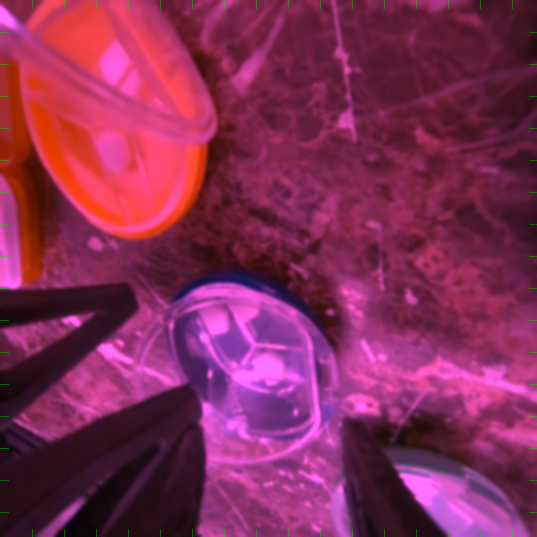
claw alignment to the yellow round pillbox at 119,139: Left by 5.9 centimetres, up by 7.7 centimetres.
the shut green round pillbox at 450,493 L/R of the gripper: Right.
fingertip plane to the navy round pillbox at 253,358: 3.7 centimetres.
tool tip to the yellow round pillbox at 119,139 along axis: 5.8 centimetres.
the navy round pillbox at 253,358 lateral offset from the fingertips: Left by 1.0 centimetres.
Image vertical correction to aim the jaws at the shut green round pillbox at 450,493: Down.
